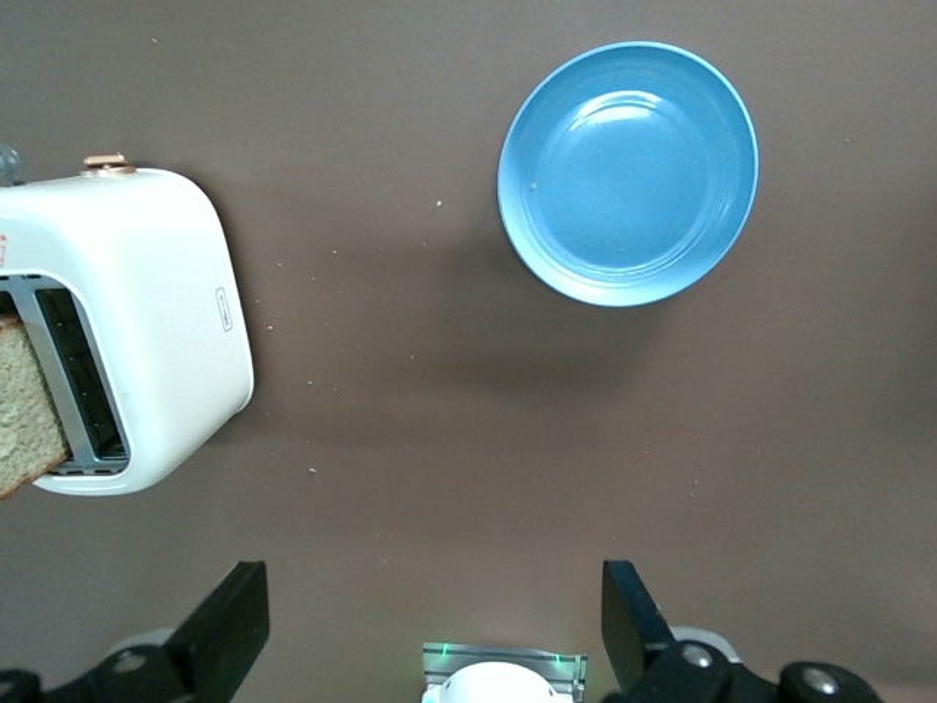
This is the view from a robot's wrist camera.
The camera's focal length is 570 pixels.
Would the toaster be left of centre in a horizontally flipped copy of this image? Format: JSON
Answer:
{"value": "no"}
Which half of the frame is the worse place to drop a tool that must not touch the toaster, right or left? Format: JSON
Answer:
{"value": "left"}
